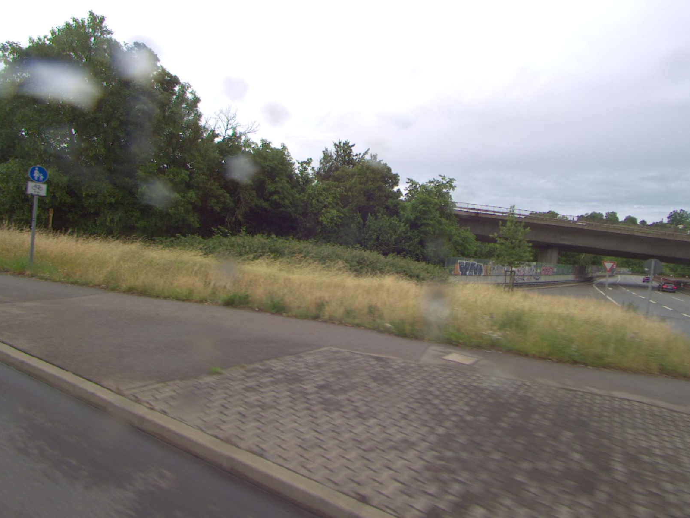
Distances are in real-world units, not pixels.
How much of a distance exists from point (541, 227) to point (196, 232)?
58.9m

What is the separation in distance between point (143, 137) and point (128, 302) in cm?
1817

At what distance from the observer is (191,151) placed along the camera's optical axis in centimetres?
2552

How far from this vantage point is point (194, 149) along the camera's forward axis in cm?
2610

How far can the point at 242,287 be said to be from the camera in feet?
34.5

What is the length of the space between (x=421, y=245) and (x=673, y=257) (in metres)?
60.7

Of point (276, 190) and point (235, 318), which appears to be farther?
point (276, 190)

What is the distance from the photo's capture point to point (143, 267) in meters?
11.3

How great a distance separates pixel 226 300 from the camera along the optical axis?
1011 cm

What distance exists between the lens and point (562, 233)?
68.9 m

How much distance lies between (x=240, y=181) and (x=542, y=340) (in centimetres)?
2214

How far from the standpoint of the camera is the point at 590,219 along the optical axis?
64917 mm

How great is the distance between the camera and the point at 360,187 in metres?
33.9

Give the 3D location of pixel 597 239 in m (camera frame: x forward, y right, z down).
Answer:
(68.99, 41.73, -3.05)

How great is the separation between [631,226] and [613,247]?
17.0 feet

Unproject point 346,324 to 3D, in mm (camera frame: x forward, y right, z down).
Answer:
(9494, 28, 1411)

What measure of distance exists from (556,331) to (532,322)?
0.86 m

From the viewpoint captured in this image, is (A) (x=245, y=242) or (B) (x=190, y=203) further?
(B) (x=190, y=203)

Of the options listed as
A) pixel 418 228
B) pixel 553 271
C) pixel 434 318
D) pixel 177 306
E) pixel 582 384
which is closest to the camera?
pixel 582 384

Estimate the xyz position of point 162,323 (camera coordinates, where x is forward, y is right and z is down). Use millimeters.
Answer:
(7061, -2986, 1015)

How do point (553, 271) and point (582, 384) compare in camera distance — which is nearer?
point (582, 384)

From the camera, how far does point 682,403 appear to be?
6212mm

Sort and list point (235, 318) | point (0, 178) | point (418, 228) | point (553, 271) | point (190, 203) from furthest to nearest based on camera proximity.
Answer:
point (553, 271)
point (418, 228)
point (190, 203)
point (0, 178)
point (235, 318)
